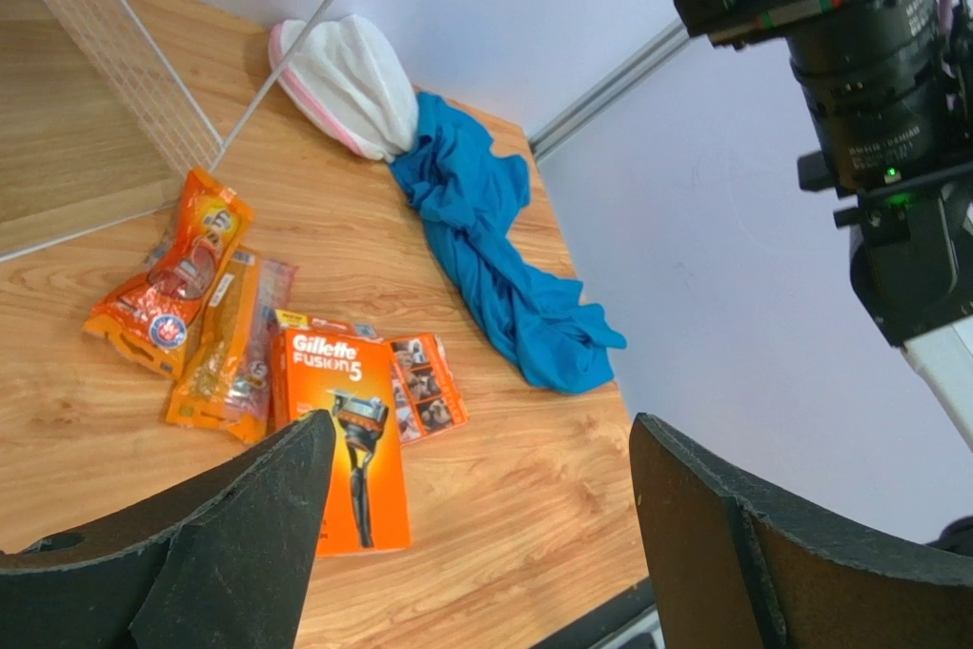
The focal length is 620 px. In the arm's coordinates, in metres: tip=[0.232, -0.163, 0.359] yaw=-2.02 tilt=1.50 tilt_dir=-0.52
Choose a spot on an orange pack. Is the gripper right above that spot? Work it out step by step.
Orange pack: at (144, 315)
Spot straight below the gripper: (85, 620)
Error right in the image ≈ -0.034 m (measured parallel to the ground, though from here the point appears right of the landing spot)
Error up in the image ≈ 0.193 m
Image right, in the arm's axes = (cos(yaw), sin(yaw)) = (cos(-2.02), sin(-2.02)) = (-0.434, -0.901)
Image up, in the arm's axes = (-sin(yaw), cos(yaw)) = (0.901, -0.434)
Move = error right * image right + error up * image up = -0.034 * (-0.434, -0.901) + 0.193 * (0.901, -0.434) = (0.189, -0.053) m
Target = tip + move = (0.232, -0.163) + (0.189, -0.053) = (0.421, -0.216) m
Distance to move = sqrt(0.189^2 + (-0.053)^2) = 0.196 m
Lined up (within 0.02 m)? 0.196 >= 0.02, so no
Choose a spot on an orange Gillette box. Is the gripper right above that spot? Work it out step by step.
Orange Gillette box: at (330, 354)
Spot straight below the gripper: (85, 620)
Error right in the image ≈ 0.101 m
Error up in the image ≈ 0.213 m
Image right, in the arm's axes = (cos(yaw), sin(yaw)) = (cos(-2.02), sin(-2.02)) = (-0.434, -0.901)
Image up, in the arm's axes = (-sin(yaw), cos(yaw)) = (0.901, -0.434)
Move = error right * image right + error up * image up = 0.101 * (-0.434, -0.901) + 0.213 * (0.901, -0.434) = (0.148, -0.183) m
Target = tip + move = (0.232, -0.163) + (0.148, -0.183) = (0.380, -0.346) m
Distance to move = sqrt(0.148^2 + (-0.183)^2) = 0.235 m
Lined up (within 0.02 m)? 0.235 >= 0.02, so no
